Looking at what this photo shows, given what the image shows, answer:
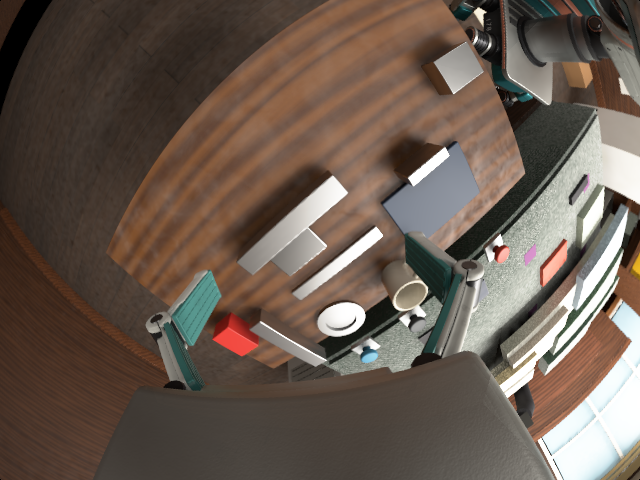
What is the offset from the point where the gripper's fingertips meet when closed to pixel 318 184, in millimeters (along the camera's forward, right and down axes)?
(162, 7, -97)

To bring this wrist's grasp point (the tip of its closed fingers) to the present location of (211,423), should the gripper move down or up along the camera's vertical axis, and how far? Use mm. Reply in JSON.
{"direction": "down", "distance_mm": 21}

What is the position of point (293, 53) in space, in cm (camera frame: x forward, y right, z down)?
(26.8, -3.8, -26.4)

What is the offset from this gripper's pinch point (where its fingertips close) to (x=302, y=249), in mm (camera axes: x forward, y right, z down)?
(235, -21, -3)

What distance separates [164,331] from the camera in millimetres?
101

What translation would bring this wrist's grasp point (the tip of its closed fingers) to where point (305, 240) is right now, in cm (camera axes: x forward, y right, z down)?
(22.7, -1.5, -1.8)

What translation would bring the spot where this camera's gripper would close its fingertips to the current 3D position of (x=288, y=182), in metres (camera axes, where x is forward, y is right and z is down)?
(0.187, -0.039, -0.107)

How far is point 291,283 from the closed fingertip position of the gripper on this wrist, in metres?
0.285

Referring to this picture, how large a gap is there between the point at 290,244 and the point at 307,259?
42mm

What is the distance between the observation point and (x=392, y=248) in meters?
0.439

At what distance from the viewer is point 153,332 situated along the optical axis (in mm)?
104

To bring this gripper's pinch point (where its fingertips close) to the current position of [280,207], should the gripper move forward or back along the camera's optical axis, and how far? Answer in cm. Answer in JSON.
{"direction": "forward", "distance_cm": 20.4}

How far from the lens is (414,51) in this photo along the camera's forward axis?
0.912ft

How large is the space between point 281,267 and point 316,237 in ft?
0.272

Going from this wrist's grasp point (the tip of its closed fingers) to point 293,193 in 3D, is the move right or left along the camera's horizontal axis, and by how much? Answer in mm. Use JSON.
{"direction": "left", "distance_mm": 32}

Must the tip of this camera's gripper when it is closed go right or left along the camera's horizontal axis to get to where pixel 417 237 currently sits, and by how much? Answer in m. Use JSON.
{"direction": "right", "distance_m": 0.074}

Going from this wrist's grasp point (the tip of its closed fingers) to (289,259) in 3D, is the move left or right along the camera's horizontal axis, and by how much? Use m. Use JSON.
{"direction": "left", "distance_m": 0.044}

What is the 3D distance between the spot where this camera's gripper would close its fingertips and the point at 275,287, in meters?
0.293

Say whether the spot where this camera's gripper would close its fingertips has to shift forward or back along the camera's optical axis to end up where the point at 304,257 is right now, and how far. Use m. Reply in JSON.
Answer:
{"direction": "forward", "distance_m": 0.242}

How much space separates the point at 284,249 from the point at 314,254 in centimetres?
5.2
